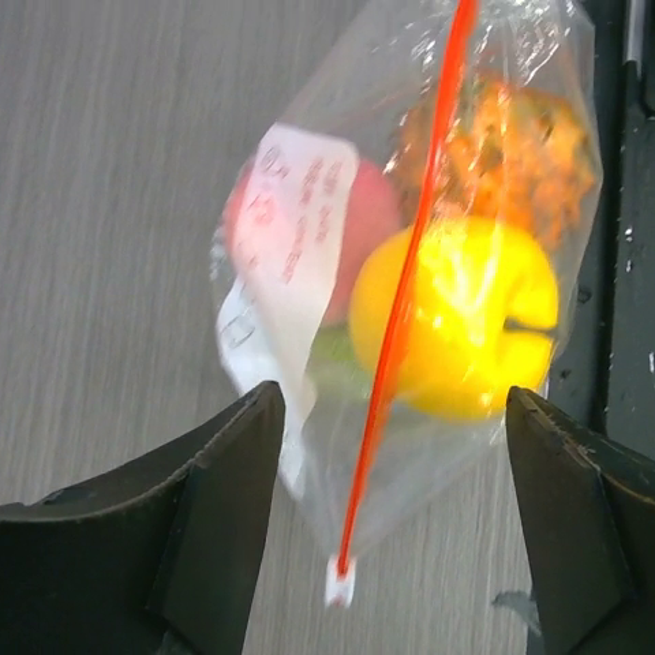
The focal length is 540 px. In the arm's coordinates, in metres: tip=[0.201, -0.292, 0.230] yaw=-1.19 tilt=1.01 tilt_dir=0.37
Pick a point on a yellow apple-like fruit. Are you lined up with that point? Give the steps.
Yellow apple-like fruit: at (485, 276)
Spot straight below the gripper: (395, 396)
Offset right in the image ≈ 0.031 m
Offset up in the image ≈ 0.042 m
Image right, in the arm's axes = (cos(yaw), sin(yaw)) = (cos(-1.19), sin(-1.19)) = (0.372, -0.928)
Image up, in the arm's axes = (-sin(yaw), cos(yaw)) = (0.928, 0.372)
Move = offset right × image right + offset up × image up = 0.031 × (0.372, -0.928) + 0.042 × (0.928, 0.372) = (0.051, -0.013) m
Target = tip + move = (0.201, -0.292) + (0.051, -0.013) = (0.252, -0.305) m
Length of the move = √(0.051² + (-0.013)²) = 0.053 m
Lined up (within 0.02 m)? 0.053 ≥ 0.02, so no
